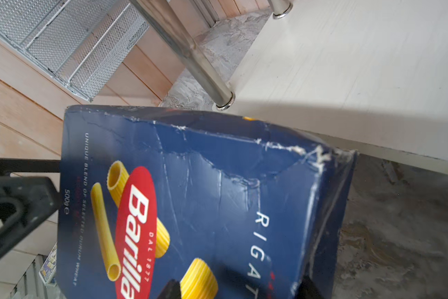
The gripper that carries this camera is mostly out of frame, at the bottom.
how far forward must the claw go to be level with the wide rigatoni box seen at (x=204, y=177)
2.3 centimetres.
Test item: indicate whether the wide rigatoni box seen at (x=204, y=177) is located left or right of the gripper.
Left.
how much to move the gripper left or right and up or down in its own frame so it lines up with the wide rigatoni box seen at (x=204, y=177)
1.1 centimetres to the left / 3.7 centimetres up.
